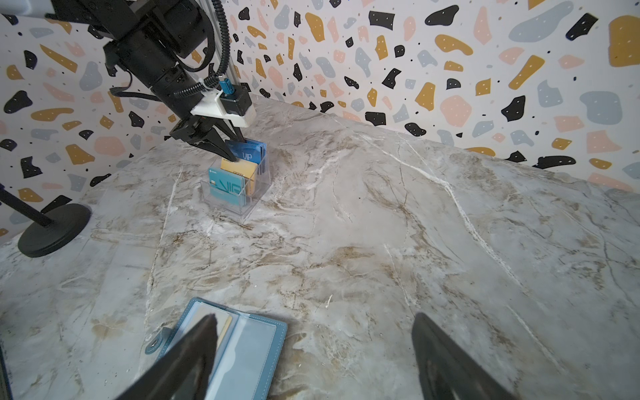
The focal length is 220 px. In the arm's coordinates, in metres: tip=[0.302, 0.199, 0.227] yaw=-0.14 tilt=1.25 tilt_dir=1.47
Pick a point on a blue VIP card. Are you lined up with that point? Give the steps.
Blue VIP card: pixel (225, 182)
Going straight down, the gripper lands at: (338, 395)
Error right in the image ~ -0.191 m
Error up in the image ~ 0.283 m
Image right, in the arm's axes = (cos(yaw), sin(yaw)) = (cos(-0.14), sin(-0.14)) = (0.990, -0.140)
Image up, in the arm's axes = (-sin(yaw), cos(yaw)) = (0.140, 0.990)
Move = error right * image right + error up * image up = -0.191 * (0.990, -0.140) + 0.283 * (0.140, 0.990) = (-0.149, 0.307) m
New position = tip + move = (0.302, 0.199) + (-0.149, 0.307) = (0.153, 0.506) m
Length of the move = sqrt((-0.149)**2 + 0.307**2) = 0.341 m
Lined up (within 0.02 m)? 0.341 >= 0.02, so no
